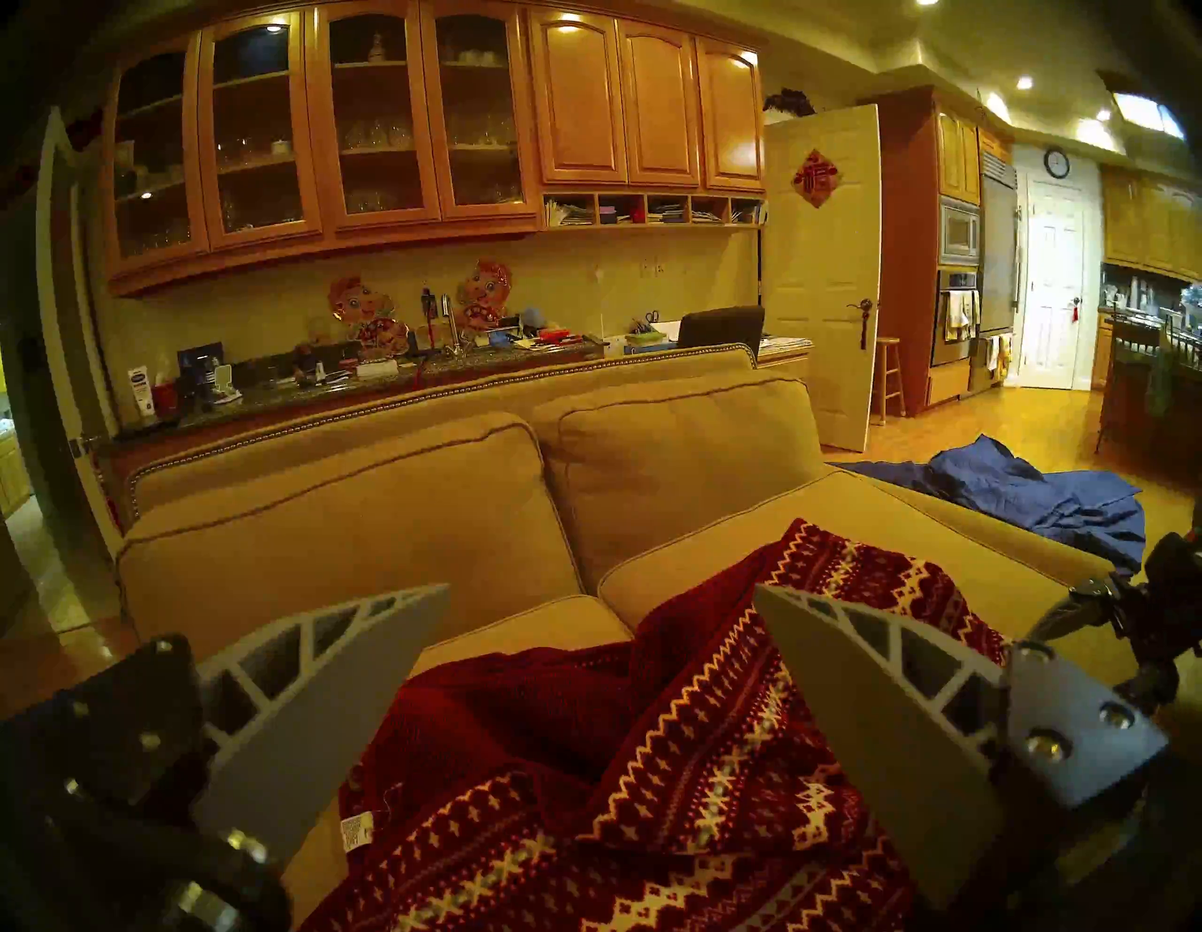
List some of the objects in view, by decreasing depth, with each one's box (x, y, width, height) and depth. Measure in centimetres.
microwave: [939, 196, 41, 69], 285.8 cm
wooden wall cabinet: [937, 111, 43, 94], 267.9 cm
white door: [763, 105, 118, 346], 255.6 cm
red door decoration: [792, 149, 47, 59], 239.2 cm
wooden wall cabinet: [695, 37, 69, 154], 210.6 cm
wooden wall cabinet: [617, 20, 84, 167], 191.3 cm
black office chair: [678, 306, 86, 53], 173.6 cm
wooden wall cabinet: [529, 7, 98, 176], 172.7 cm
wooden wall cabinet: [305, 0, 135, 229], 154.5 cm
wooden wall cabinet: [198, 11, 123, 239], 136.8 cm
beige couch: [118, 347, 994, 573], 77.9 cm
red patterned sweater: [304, 520, 699, 412], 31.6 cm

